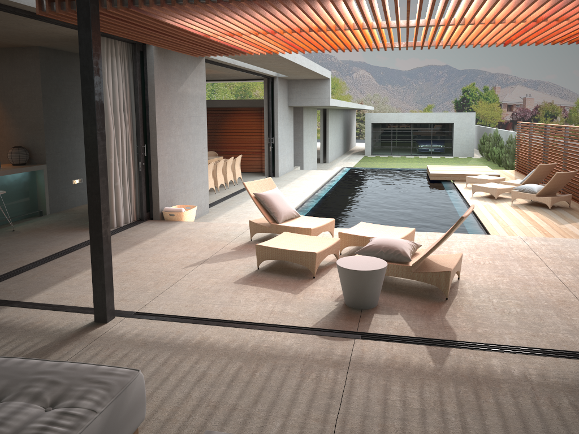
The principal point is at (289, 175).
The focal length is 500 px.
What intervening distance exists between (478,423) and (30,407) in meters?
2.38

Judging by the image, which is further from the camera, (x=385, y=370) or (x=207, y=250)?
(x=207, y=250)

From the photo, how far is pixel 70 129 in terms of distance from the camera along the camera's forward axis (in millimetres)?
9476

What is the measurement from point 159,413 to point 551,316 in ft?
11.1

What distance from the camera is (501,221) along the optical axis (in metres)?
9.58

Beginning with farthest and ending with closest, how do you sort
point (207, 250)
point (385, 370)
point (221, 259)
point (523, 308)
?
point (207, 250) → point (221, 259) → point (523, 308) → point (385, 370)

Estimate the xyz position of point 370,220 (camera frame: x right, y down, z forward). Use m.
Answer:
(1.58, 0.89, 9.80)

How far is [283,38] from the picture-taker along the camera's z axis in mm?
6861

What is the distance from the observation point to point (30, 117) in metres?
8.82

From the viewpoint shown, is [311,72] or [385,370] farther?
[311,72]

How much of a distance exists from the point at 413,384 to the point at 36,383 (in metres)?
2.24

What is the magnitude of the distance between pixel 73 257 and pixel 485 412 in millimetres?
5122

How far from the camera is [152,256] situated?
6339mm

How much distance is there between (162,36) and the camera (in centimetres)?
650

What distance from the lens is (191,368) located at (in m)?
3.50

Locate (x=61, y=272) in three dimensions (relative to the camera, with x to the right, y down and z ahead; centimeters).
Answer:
(-261, 111, 572)

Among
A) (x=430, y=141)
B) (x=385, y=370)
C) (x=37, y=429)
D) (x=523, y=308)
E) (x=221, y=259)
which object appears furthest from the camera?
(x=430, y=141)

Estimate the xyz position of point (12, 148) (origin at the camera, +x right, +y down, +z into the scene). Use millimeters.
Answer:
(-4784, -453, 8636)

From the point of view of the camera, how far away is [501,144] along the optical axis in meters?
24.9

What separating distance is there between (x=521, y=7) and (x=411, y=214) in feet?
19.4

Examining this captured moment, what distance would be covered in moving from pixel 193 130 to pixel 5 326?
19.6ft

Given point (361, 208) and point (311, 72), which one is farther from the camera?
point (311, 72)

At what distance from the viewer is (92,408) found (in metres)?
2.33
